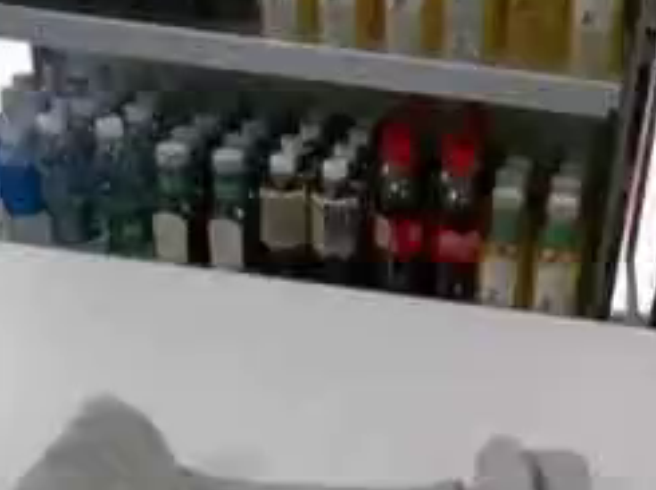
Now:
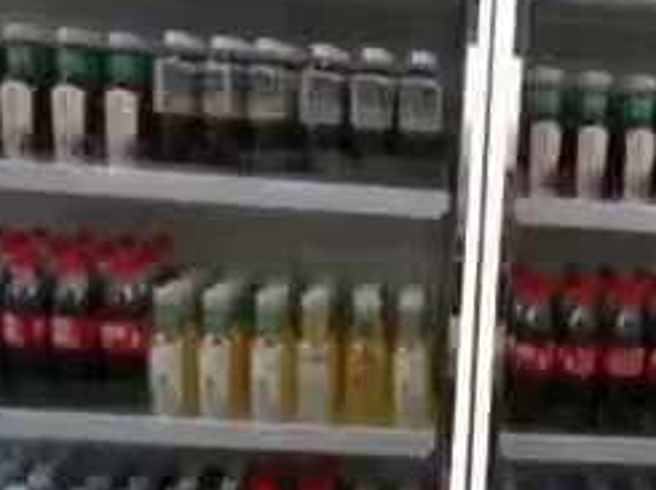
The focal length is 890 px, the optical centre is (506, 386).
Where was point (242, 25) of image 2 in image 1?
out of view
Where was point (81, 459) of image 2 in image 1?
[189, 92]
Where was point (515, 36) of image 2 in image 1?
out of view
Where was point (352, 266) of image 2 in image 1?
out of view
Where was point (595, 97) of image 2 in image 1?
out of view
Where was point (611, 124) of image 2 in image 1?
out of view
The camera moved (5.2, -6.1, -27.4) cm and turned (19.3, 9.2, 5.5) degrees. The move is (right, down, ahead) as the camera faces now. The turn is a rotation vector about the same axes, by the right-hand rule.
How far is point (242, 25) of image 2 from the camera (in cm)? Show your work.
In image 1: out of view, so can't triangulate
Depth by eye ≈ 152.4 cm
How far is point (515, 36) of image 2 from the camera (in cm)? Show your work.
In image 1: out of view, so can't triangulate
Depth by eye ≈ 117.1 cm
